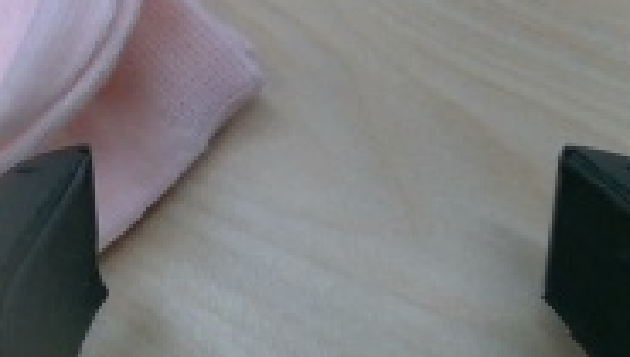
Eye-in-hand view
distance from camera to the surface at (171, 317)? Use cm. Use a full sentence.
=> The distance between the lens and the surface at (171, 317) is 11.2 cm.
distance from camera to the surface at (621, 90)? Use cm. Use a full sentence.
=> The distance between the lens and the surface at (621, 90) is 13.1 cm.
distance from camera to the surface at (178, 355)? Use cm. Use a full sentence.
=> The distance between the lens and the surface at (178, 355) is 10.9 cm.
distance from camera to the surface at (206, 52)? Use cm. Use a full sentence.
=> The distance between the lens and the surface at (206, 52) is 12.5 cm.
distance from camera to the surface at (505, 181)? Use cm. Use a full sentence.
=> The distance between the lens and the surface at (505, 181) is 12.2 cm.
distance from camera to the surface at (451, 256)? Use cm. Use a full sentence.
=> The distance between the lens and the surface at (451, 256) is 11.6 cm.
